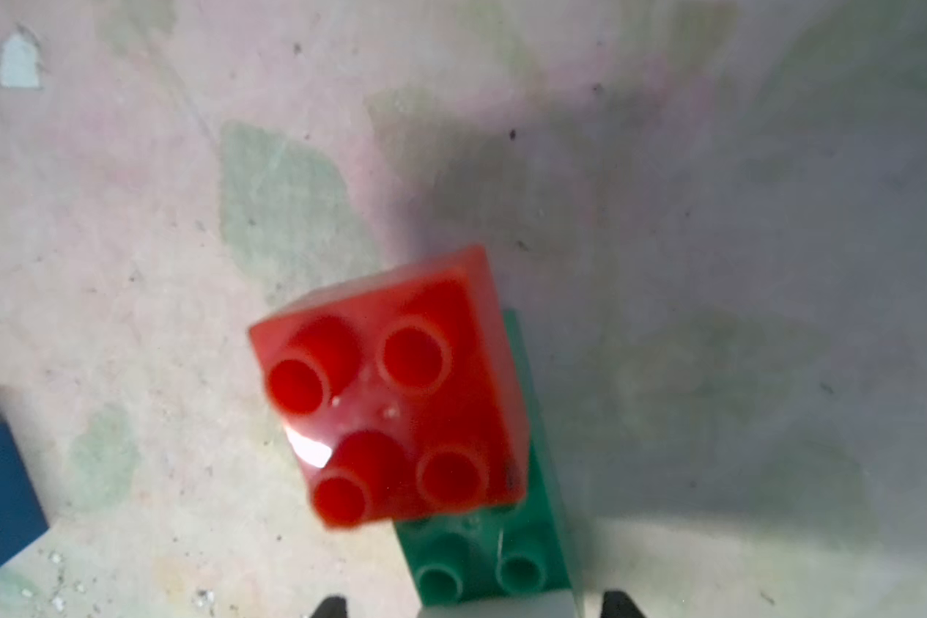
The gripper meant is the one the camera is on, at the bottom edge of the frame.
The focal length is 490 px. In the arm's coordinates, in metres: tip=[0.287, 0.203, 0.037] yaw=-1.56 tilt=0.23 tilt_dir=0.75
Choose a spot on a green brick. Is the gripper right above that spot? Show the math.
Green brick: at (484, 563)
Going straight down, the gripper lands at: (463, 601)
Gap right in the image ~ 0.003 m
Gap up in the image ~ 0.007 m
Image right, in the arm's axes = (cos(yaw), sin(yaw)) = (cos(-1.56), sin(-1.56)) = (0.011, -1.000)
Image up, in the arm's axes = (-sin(yaw), cos(yaw)) = (1.000, 0.011)
Move = gap right * image right + gap up * image up = 0.003 * (0.011, -1.000) + 0.007 * (1.000, 0.011) = (0.007, -0.003) m
Goal = tip + move = (0.287, 0.203) + (0.007, -0.003) = (0.294, 0.200) m
Length of the move = sqrt(0.007**2 + (-0.003)**2) = 0.008 m
Lined up (within 0.02 m)? 0.008 < 0.02, so yes
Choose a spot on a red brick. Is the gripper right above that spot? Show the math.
Red brick: at (399, 394)
Going straight down, the gripper lands at: (463, 601)
Gap right in the image ~ -0.009 m
Gap up in the image ~ 0.045 m
Image right, in the arm's axes = (cos(yaw), sin(yaw)) = (cos(-1.56), sin(-1.56)) = (0.011, -1.000)
Image up, in the arm's axes = (-sin(yaw), cos(yaw)) = (1.000, 0.011)
Move = gap right * image right + gap up * image up = -0.009 * (0.011, -1.000) + 0.045 * (1.000, 0.011) = (0.045, 0.009) m
Goal = tip + move = (0.287, 0.203) + (0.045, 0.009) = (0.332, 0.212) m
Length of the move = sqrt(0.045**2 + 0.009**2) = 0.046 m
Lined up (within 0.02 m)? 0.046 >= 0.02, so no
